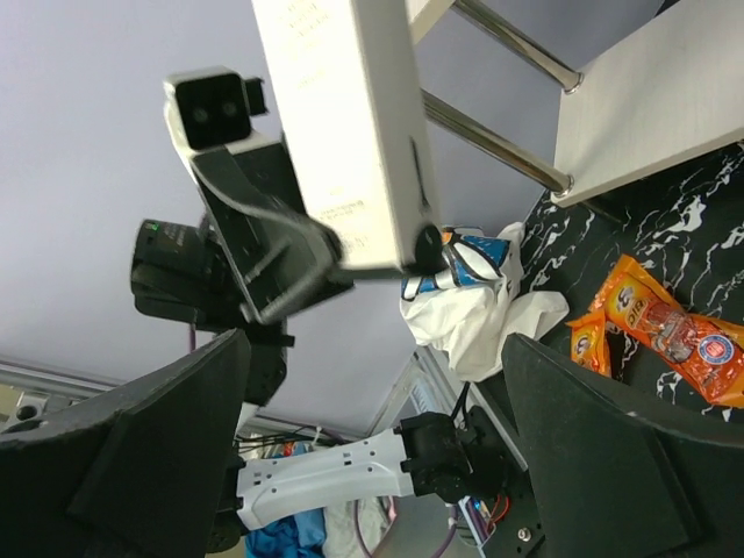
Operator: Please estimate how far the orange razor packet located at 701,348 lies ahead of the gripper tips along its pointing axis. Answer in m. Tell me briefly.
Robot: Looks like 0.128m.
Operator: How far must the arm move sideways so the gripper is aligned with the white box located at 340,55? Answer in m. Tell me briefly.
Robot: For the white box located at 340,55: 0.010m to the left.
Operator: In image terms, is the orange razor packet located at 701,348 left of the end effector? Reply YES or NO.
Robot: NO
